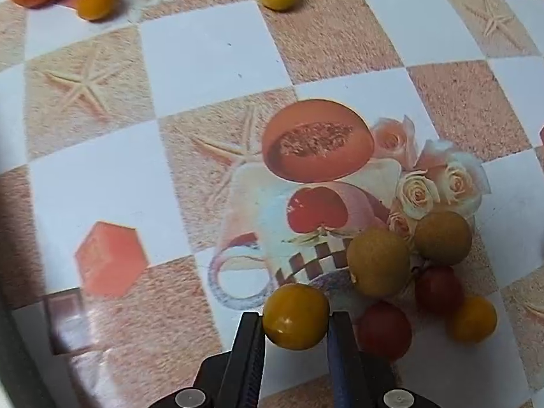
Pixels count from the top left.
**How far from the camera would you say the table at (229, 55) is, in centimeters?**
approximately 18.2 centimeters

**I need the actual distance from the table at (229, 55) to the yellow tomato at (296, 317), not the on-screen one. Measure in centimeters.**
approximately 13.5 centimeters

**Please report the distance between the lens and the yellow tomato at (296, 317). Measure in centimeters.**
approximately 11.2 centimeters

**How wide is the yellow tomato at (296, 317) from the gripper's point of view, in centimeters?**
approximately 2.0 centimeters

